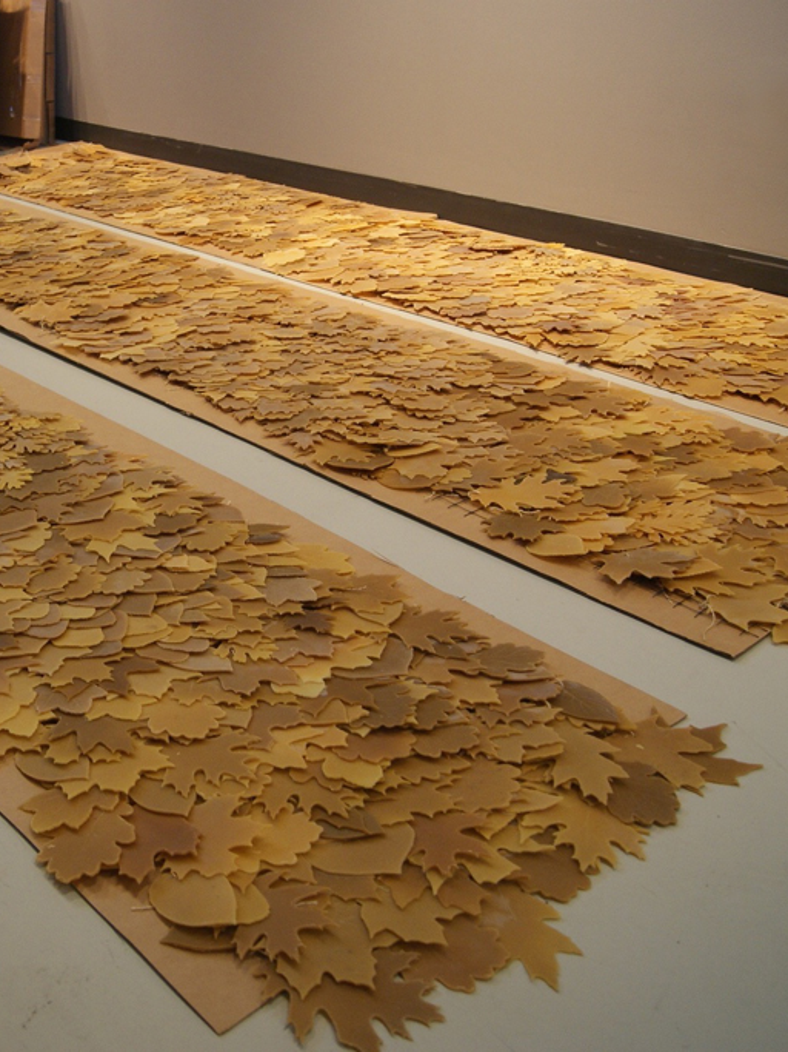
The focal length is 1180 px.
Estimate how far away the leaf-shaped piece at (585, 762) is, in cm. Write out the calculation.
Edges: (555, 724), (605, 803)
Real size ≈ 11.0 cm
Size in pixels = √((605 - 555)² + (803 - 724)²) = 93 px
Depth = focal length · real size / size in pixels = 1180 · 11.0 / 93 = 139.6 cm
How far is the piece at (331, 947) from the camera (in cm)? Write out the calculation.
Edges: (277, 961), (375, 961)
Real size ≈ 9.5 cm
Size in pixels = 375 - 277 = 98 px
Depth = focal length · real size / size in pixels = 1180 · 9.5 / 98 = 114.4 cm
